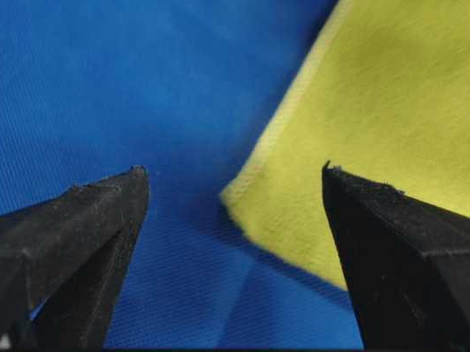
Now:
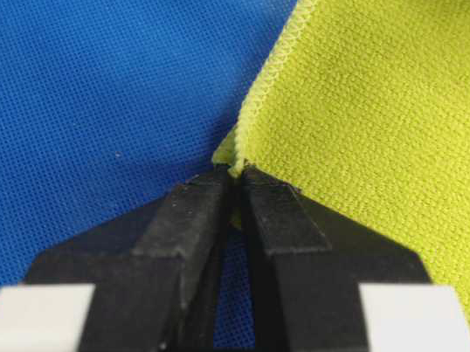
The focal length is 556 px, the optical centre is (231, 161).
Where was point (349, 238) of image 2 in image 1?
on the gripper
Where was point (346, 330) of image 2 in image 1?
on the gripper
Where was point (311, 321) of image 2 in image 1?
on the gripper
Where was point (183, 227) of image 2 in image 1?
on the gripper
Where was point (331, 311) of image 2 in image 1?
on the gripper
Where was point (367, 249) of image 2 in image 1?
on the gripper
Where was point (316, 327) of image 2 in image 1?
on the gripper
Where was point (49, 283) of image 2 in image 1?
moved
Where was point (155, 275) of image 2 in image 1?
on the gripper
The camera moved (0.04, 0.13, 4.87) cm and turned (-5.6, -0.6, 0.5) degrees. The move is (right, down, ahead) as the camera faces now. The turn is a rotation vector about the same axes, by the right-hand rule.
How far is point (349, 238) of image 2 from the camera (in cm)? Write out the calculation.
Match in image 1: it moves with the camera, so can't triangulate
Depth: about 9.8 cm
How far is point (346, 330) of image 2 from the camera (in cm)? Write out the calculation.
Match in image 1: it moves with the camera, so can't triangulate
Depth: about 7.3 cm
